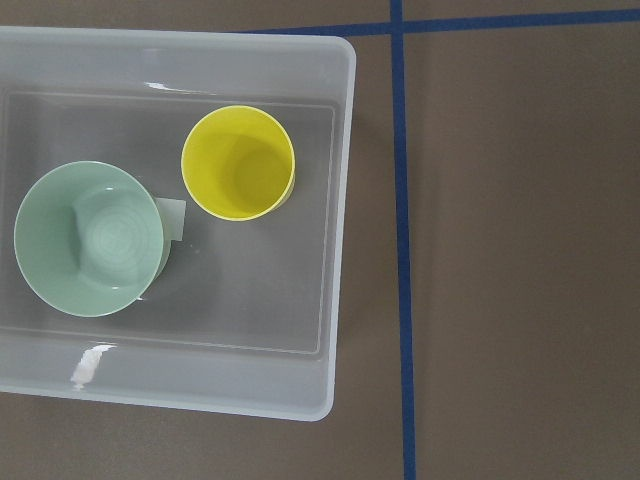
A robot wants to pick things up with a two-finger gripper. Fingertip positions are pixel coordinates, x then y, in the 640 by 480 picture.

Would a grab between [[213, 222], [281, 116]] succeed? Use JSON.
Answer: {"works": true}

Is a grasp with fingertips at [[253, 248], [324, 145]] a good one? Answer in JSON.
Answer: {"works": false, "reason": "slips"}

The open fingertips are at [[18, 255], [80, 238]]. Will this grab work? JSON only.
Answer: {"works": true}

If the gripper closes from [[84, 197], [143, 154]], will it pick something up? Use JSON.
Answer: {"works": false, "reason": "slips"}

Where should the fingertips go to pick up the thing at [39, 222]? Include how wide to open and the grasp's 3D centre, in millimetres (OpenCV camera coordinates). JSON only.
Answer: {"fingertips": [[107, 277], [108, 326]], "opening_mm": 41, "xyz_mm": [-177, 50, 387]}

